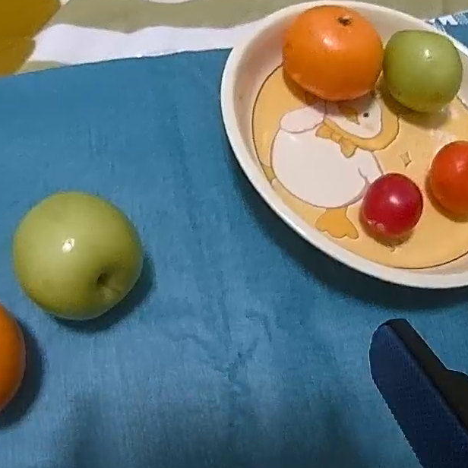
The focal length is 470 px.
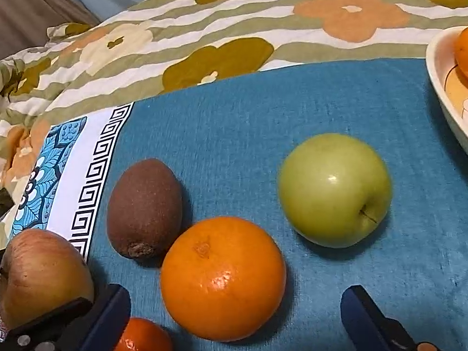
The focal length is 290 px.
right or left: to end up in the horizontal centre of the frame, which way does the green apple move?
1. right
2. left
2
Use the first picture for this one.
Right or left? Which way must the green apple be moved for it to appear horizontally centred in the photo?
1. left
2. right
2
